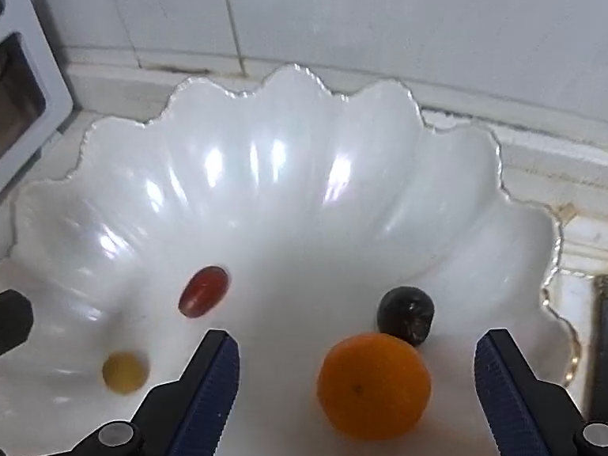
The depth of the orange at pixel (373, 381) is 18.3 cm.
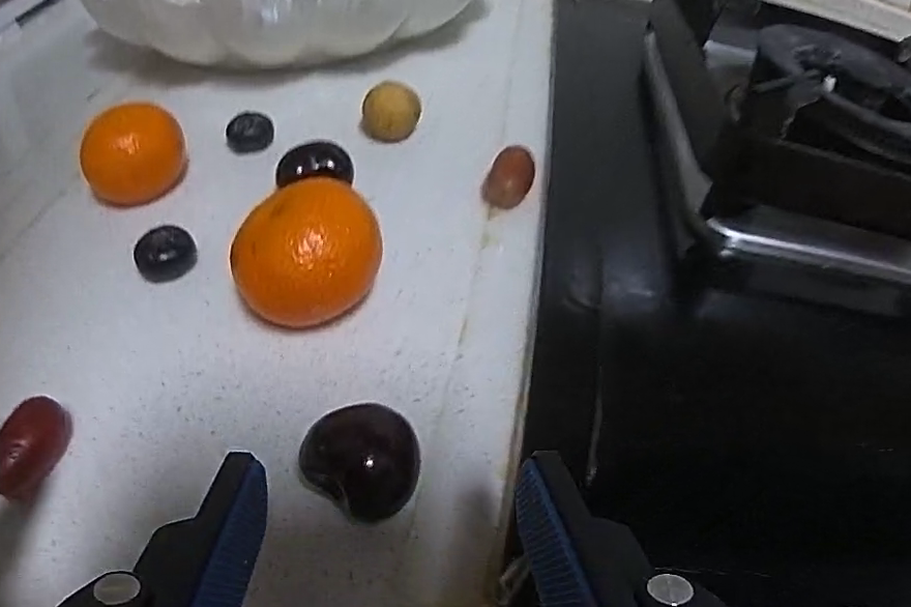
The depth of the dark round plum-like fruit at pixel (361, 458) is 14.5 cm.
